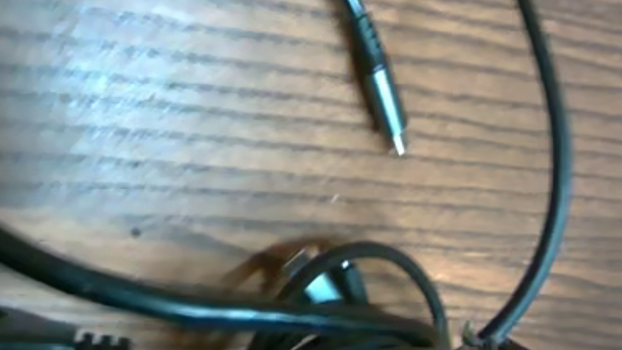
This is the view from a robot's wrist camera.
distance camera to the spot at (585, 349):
9.5 in
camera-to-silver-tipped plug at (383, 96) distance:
6.5 in
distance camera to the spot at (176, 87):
5.2 in
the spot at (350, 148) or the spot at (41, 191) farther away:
the spot at (350, 148)
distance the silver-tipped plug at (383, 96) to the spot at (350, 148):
0.7 in
